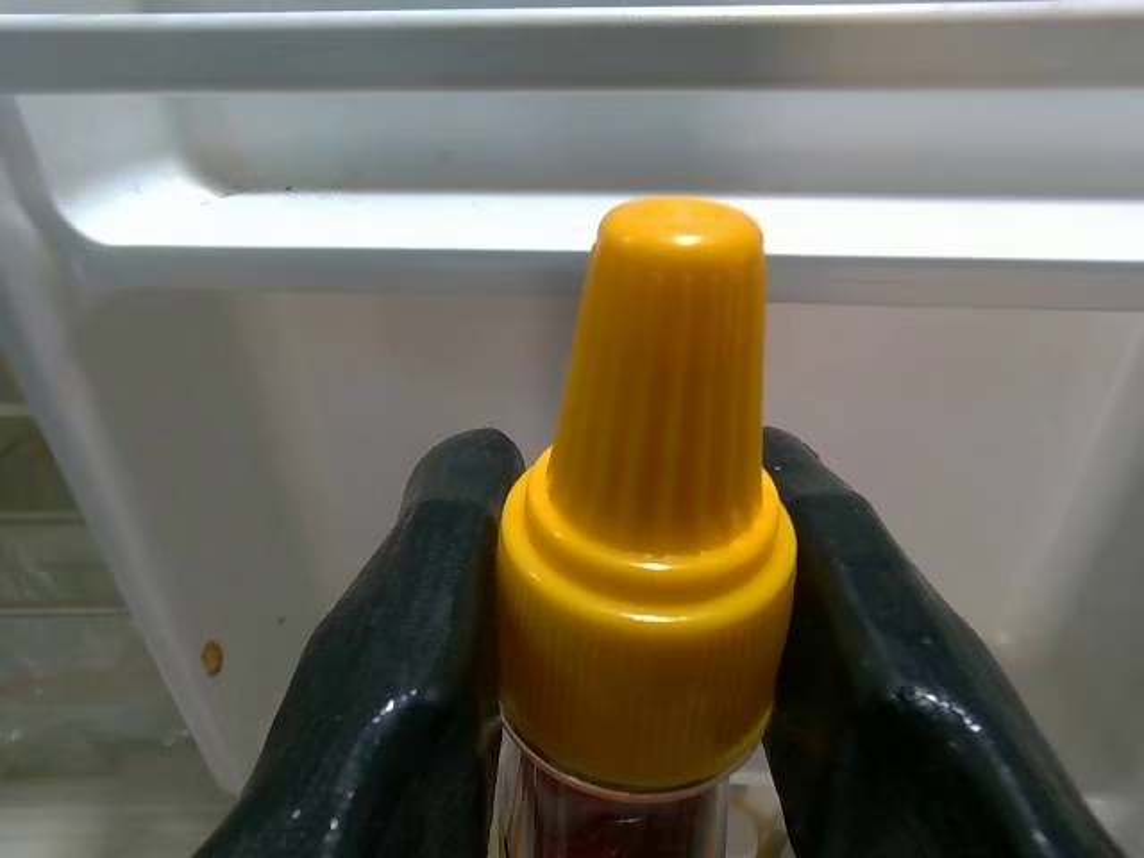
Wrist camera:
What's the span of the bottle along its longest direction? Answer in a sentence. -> At its longest, the bottle measures roughly 5.4 cm.
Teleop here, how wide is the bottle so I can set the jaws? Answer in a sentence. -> For the bottle, the width is 2.5 cm.
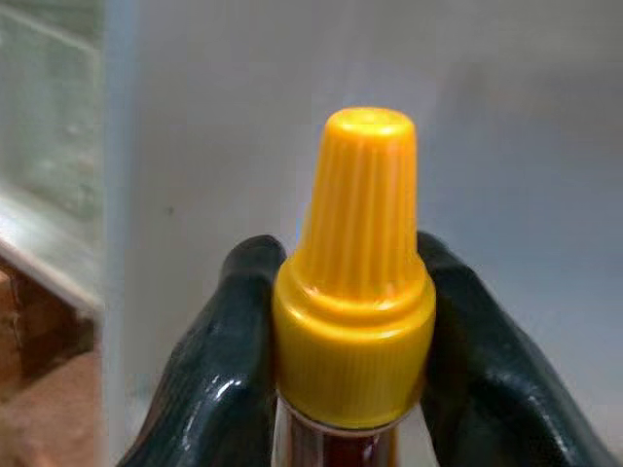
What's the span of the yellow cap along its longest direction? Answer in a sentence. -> At its longest, the yellow cap measures roughly 5.3 cm.
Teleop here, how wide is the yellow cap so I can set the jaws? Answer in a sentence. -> For the yellow cap, the width is 2.4 cm.
